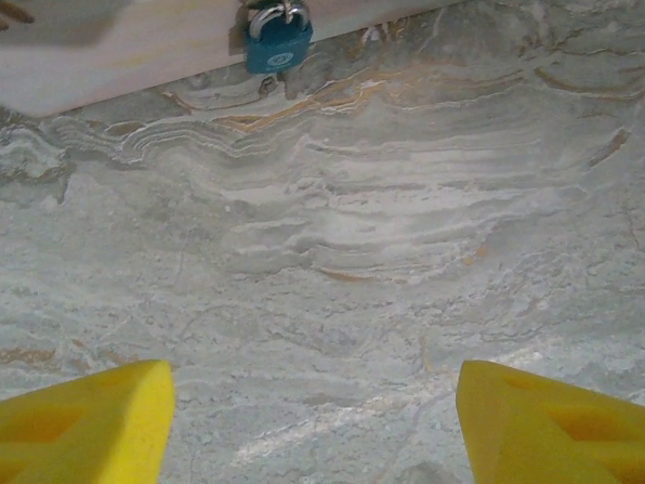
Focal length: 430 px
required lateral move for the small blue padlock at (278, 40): Left
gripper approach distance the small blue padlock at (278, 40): 9.1 cm
